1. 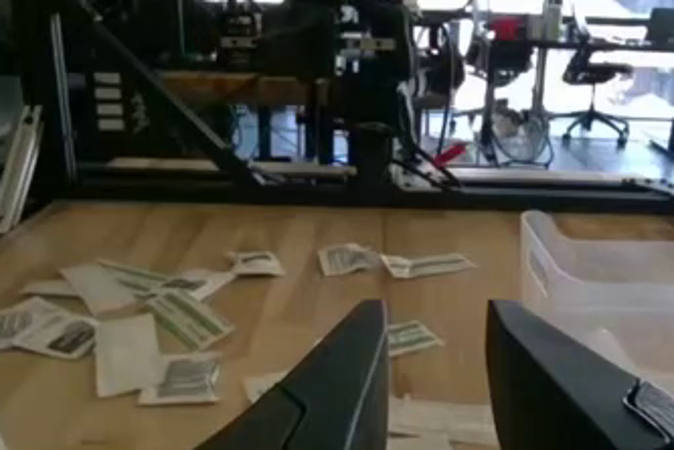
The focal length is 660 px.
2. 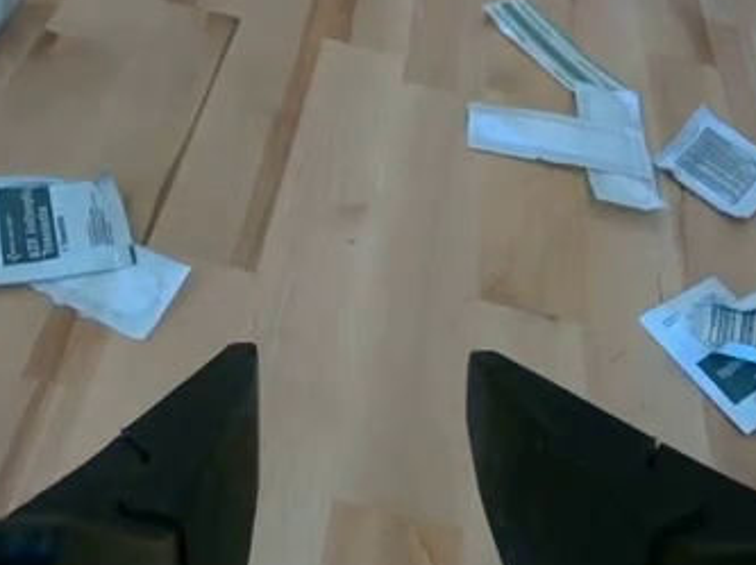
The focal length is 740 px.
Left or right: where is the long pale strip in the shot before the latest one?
left

